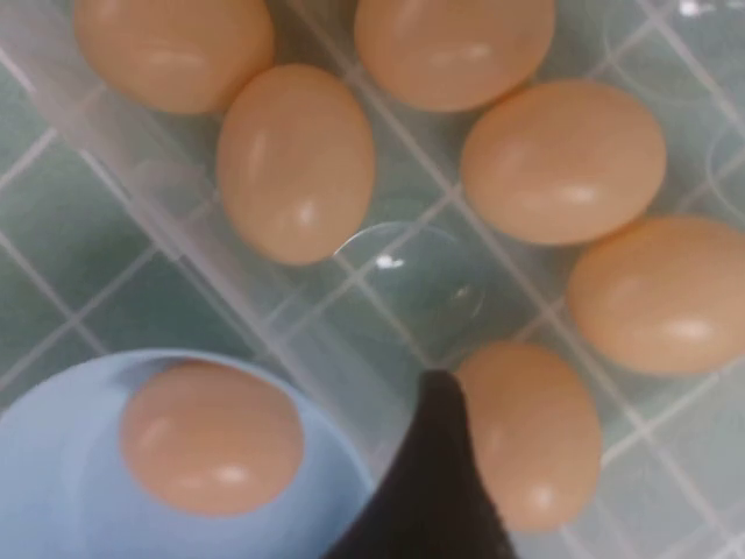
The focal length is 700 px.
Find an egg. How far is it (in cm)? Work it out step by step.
Pixel: (565, 163)
Opposite edges: (529, 89), (598, 236)
Apparent size = sqrt((598 - 529)^2 + (236 - 89)^2) = 162 px
Actual size ≈ 4.3 cm
Distance from the camera = focal length * actual size / apparent size = 700 * 4.3 / 162 = 18.6 cm
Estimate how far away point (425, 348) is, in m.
0.226
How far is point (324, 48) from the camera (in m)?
0.217
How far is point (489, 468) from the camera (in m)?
0.185
